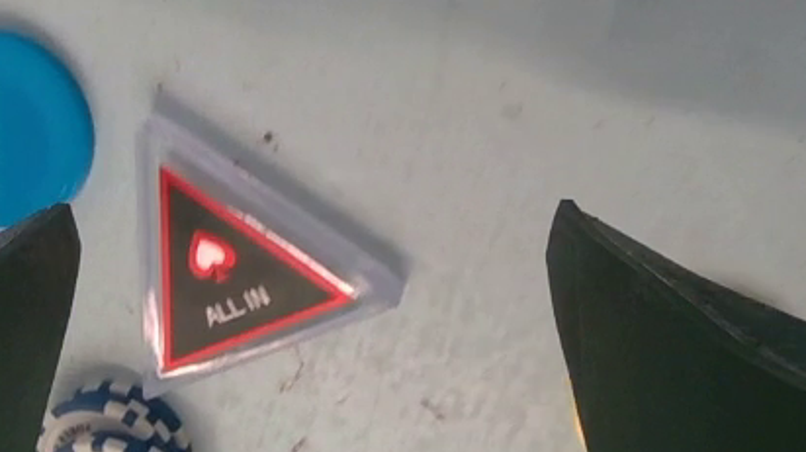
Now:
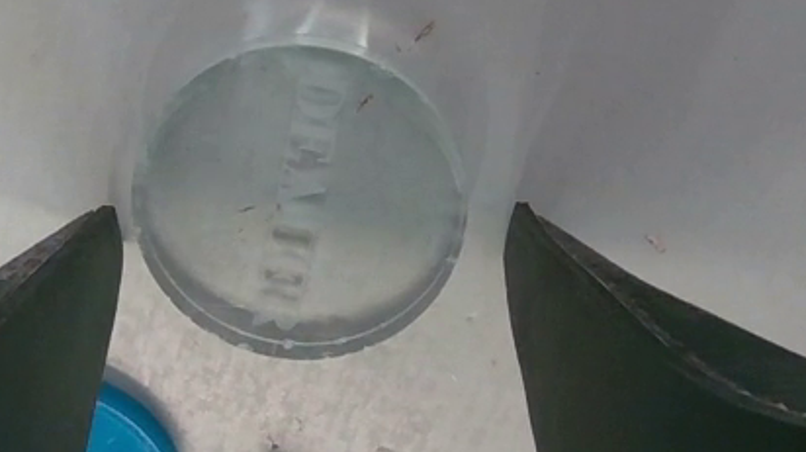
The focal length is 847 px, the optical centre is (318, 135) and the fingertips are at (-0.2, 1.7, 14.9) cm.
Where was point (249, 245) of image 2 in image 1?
out of view
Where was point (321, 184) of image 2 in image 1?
out of view
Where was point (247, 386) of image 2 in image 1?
[133, 29]
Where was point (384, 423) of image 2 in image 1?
[244, 60]
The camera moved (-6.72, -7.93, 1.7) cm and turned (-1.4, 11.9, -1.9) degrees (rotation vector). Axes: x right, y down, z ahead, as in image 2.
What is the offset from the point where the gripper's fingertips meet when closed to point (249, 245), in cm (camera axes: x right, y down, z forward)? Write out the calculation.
Same point in image 1: out of view, so can't triangulate
Depth ~ 15.3 cm
Right of the camera = (x - centre x) * depth / focal length = (249 - 318) * 15.3 / 847 = -1.2 cm
Down from the camera = (y - centre y) * depth / focal length = (245 - 135) * 15.3 / 847 = 2.0 cm
Offset = (right, down, depth) - fingertips = (-1.2, 2.0, 15.3) - (-0.2, 1.7, 14.9) = (-1.0, 0.3, 0.4) cm
If I closed now, would that point be between the fingertips? yes
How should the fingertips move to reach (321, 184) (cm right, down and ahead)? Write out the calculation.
Same point in image 1: out of view, so can't triangulate
Depth ~ 14.9 cm
Right of the camera = (x - centre x) * depth / focal length = (321 - 318) * 14.9 / 847 = 0.1 cm
Down from the camera = (y - centre y) * depth / focal length = (184 - 135) * 14.9 / 847 = 0.9 cm
Offset = (right, down, depth) - fingertips = (0.1, 0.9, 14.9) - (-0.2, 1.7, 14.9) = (0.3, -0.8, 0.0) cm
If I closed now, would that point be between the fingertips? maybe
